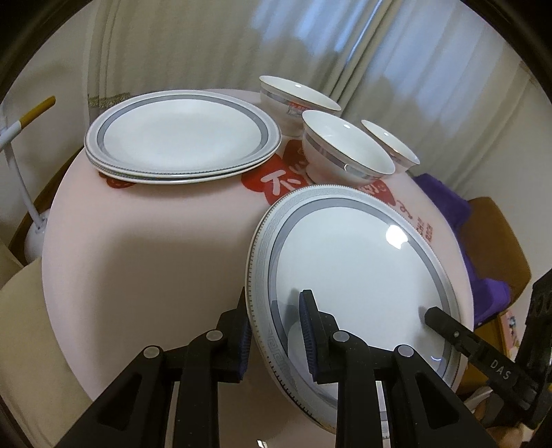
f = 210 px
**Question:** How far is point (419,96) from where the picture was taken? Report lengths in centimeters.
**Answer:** 75.6 centimeters

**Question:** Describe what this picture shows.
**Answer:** A black gripper is at a stack of white plates with gray rims, with another stack of plates and several white bowls nearby on a table.

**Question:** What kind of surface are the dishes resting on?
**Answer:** They are on a light-colored table with a red pattern on part of it.

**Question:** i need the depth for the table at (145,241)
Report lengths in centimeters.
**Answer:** 14.2 centimeters

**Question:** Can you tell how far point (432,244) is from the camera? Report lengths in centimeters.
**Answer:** 26.2 centimeters

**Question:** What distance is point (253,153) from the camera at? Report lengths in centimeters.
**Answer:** 20.2 centimeters

